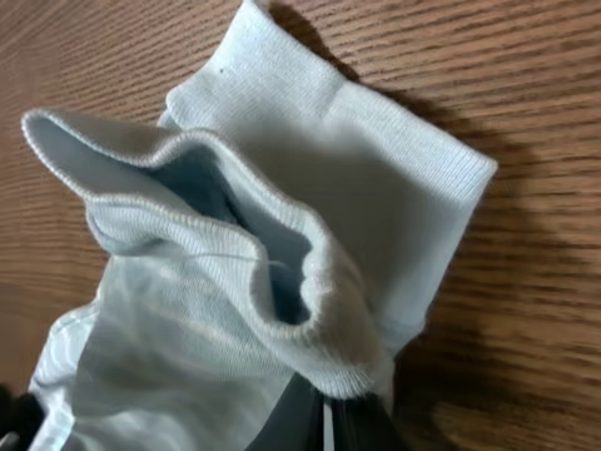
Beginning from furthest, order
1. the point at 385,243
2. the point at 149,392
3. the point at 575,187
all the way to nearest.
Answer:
the point at 149,392
the point at 385,243
the point at 575,187

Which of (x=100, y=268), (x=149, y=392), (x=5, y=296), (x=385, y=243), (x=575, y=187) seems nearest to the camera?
(x=575, y=187)

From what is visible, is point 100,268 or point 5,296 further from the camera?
point 5,296

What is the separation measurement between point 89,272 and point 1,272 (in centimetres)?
8.8

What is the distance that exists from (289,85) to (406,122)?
29mm

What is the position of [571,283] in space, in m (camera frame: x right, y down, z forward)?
(0.048, 0.010, 0.067)

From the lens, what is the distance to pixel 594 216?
0.208ft

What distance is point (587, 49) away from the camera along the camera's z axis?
2.36 inches

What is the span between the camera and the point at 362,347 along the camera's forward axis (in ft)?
0.250

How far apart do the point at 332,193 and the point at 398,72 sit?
0.093 feet

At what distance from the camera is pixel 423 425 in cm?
8.9

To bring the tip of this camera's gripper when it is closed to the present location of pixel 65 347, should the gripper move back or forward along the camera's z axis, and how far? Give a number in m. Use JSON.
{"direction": "forward", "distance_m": 0.063}

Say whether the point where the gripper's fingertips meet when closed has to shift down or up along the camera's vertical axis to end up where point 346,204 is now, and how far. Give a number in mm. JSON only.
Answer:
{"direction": "up", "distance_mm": 39}

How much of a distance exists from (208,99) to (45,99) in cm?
9.6

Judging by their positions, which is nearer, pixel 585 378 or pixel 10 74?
pixel 585 378

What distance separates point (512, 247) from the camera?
72 mm

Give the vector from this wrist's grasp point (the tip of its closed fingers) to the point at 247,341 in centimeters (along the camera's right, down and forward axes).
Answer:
(-2.2, -0.4, 1.5)

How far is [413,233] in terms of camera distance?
81mm

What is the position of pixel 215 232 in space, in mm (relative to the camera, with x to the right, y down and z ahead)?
(-19, 2, 94)

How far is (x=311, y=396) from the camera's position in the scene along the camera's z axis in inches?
2.79

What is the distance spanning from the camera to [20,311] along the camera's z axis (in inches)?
8.46

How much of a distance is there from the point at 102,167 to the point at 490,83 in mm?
88

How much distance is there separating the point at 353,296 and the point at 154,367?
0.274ft

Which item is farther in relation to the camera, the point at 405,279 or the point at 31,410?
the point at 31,410

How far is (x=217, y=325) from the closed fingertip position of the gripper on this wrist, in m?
0.038

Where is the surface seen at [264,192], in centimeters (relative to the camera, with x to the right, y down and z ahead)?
(-0.7, -0.7, 8.7)

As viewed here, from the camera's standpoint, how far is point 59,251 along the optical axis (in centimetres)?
17.8
